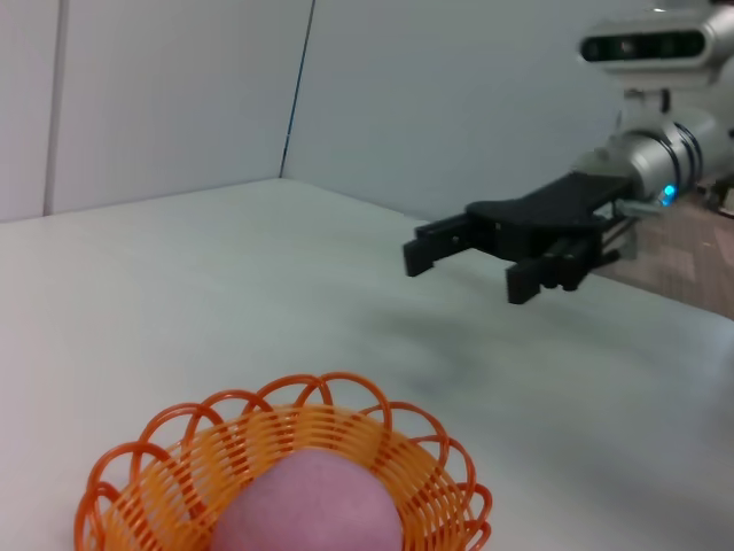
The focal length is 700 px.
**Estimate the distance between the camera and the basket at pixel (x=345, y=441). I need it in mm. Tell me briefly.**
Roughly 309 millimetres.

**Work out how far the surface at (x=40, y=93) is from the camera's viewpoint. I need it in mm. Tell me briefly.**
503 millimetres.

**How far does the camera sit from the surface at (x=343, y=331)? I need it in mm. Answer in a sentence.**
It's roughly 472 millimetres from the lens.

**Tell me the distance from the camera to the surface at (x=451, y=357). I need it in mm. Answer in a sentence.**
It's about 470 millimetres away.

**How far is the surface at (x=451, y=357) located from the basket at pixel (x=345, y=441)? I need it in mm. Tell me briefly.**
Approximately 176 millimetres.

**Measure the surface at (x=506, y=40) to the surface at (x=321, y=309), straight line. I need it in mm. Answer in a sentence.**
It's about 422 millimetres.

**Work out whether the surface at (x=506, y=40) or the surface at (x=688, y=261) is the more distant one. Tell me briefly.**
Probably the surface at (x=688, y=261).

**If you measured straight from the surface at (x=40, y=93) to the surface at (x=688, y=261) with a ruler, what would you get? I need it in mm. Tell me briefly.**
Close to 2472 millimetres.

